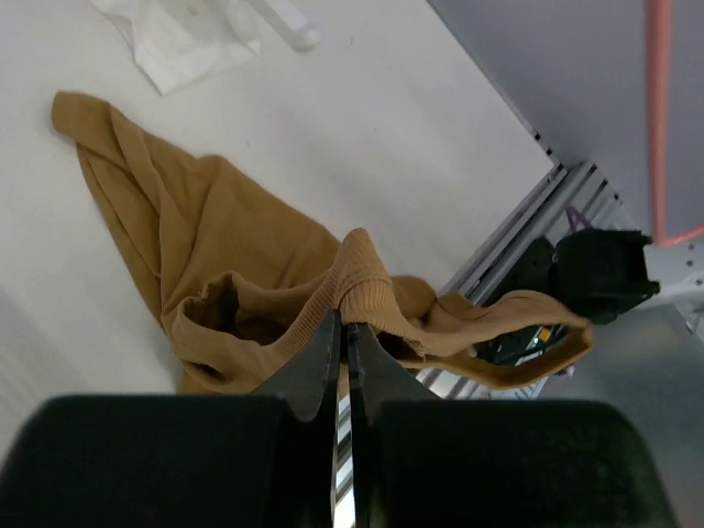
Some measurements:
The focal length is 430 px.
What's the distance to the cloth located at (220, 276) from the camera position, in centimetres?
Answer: ~33.2 centimetres
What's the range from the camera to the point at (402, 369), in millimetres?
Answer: ~95 millimetres
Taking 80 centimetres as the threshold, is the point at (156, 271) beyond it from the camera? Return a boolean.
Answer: false
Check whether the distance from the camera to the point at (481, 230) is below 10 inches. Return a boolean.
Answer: false
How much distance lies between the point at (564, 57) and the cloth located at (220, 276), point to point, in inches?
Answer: ~23.1 inches
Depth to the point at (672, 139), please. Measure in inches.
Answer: ~23.2 inches
